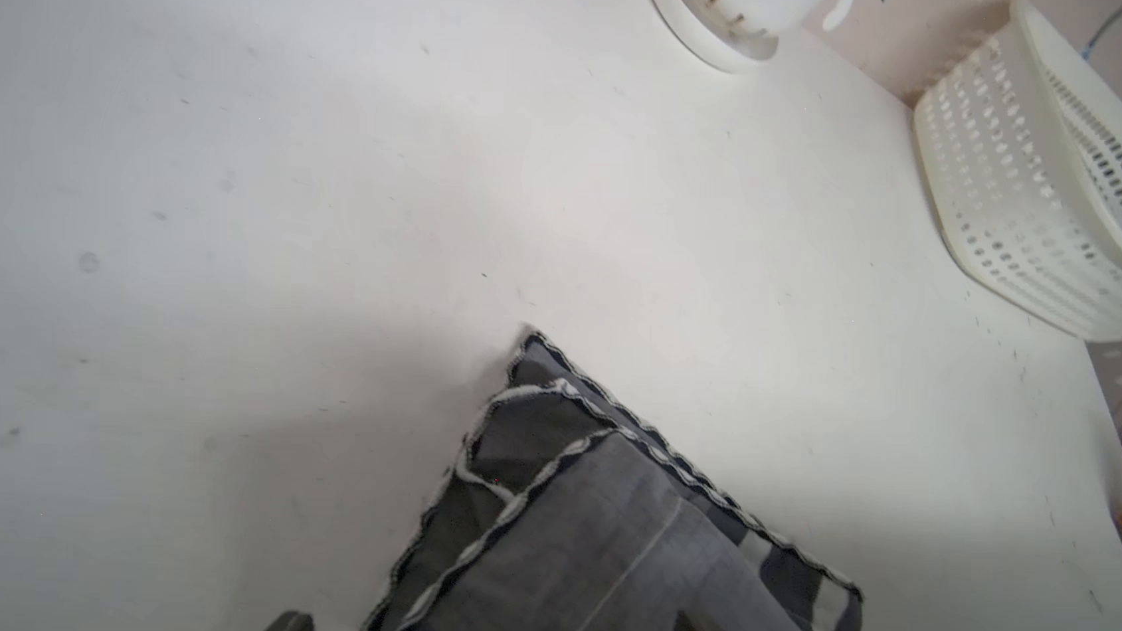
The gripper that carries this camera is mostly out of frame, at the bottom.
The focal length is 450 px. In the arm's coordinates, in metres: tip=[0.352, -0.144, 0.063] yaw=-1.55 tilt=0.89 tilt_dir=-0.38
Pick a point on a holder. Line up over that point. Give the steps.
Holder: at (727, 27)
Going straight down, the gripper lands at: (426, 599)
Offset right in the image ≈ 0.175 m
Offset up in the image ≈ 0.306 m
Image right, in the arm's axes = (cos(yaw), sin(yaw)) = (cos(-1.55), sin(-1.55)) = (0.021, -1.000)
Image up, in the arm's axes = (-sin(yaw), cos(yaw)) = (1.000, 0.021)
Move = offset right · image right + offset up · image up = 0.175 · (0.021, -1.000) + 0.306 · (1.000, 0.021) = (0.310, -0.169) m
Target = tip + move = (0.352, -0.144) + (0.310, -0.169) = (0.662, -0.313) m
Distance to move = √(0.310² + (-0.169)²) = 0.353 m
Lined up before moving (within 0.02 m)? 0.353 ≥ 0.02, so no
